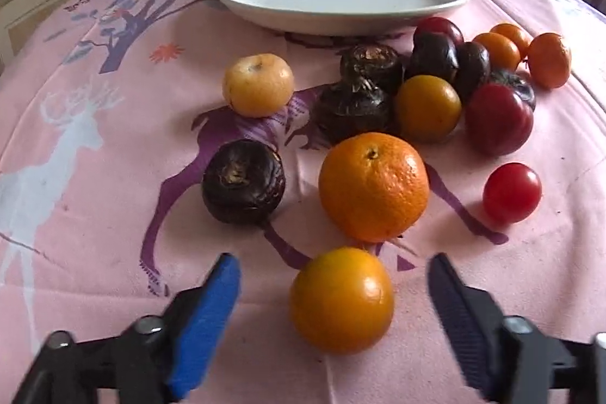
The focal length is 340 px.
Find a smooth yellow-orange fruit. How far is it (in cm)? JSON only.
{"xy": [342, 301], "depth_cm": 9.8}
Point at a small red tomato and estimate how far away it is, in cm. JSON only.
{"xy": [511, 193], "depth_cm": 13.7}
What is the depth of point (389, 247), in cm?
14.6
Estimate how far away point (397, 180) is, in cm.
12.5
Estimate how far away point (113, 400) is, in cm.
9.5
